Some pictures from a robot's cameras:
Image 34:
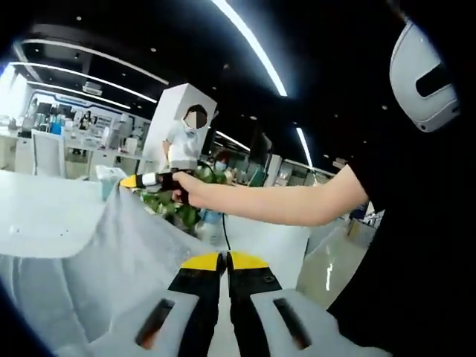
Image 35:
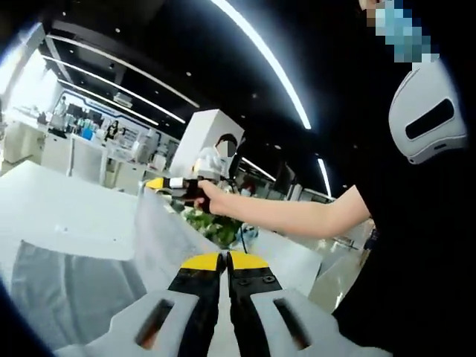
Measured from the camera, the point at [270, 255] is 3.1 feet away.
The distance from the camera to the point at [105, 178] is 2.9 feet.
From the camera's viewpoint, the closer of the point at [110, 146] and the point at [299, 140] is the point at [110, 146].
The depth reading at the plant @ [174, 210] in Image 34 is 2.0 feet.
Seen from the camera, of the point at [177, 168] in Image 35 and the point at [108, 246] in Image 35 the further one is the point at [177, 168] in Image 35.
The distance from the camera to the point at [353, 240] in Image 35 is 14.7 feet.
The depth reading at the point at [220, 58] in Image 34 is 6.8 feet.
